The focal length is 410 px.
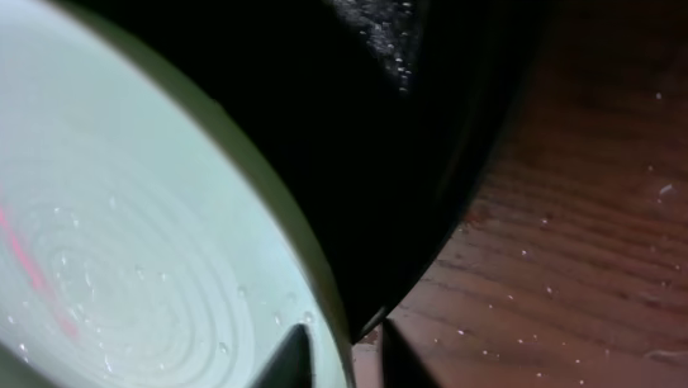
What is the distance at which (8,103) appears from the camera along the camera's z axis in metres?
0.103

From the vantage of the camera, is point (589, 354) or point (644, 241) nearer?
point (644, 241)

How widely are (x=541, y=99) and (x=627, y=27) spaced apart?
1.8 centimetres

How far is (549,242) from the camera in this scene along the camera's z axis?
0.335ft

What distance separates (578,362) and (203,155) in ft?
0.400

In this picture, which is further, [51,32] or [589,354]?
[589,354]

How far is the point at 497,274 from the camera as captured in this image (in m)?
0.111

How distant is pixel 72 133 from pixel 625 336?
0.509 ft

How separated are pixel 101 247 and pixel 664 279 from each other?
5.74 inches

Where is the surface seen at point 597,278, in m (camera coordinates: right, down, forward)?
(0.065, 0.022, 0.105)

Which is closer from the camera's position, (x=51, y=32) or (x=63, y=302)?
(x=51, y=32)

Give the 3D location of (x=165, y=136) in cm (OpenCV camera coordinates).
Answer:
(-4.0, -1.3, 9.1)

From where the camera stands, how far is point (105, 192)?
102 mm

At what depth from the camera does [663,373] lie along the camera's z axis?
0.118 m

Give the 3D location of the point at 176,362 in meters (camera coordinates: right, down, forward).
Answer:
(-0.051, 0.051, 0.123)

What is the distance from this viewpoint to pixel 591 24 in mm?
75

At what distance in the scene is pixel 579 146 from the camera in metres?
0.087

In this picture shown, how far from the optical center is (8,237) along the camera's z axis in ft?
0.402

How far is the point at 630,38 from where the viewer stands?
0.075 m

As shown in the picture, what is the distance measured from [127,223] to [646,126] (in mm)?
119

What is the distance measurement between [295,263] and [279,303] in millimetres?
13
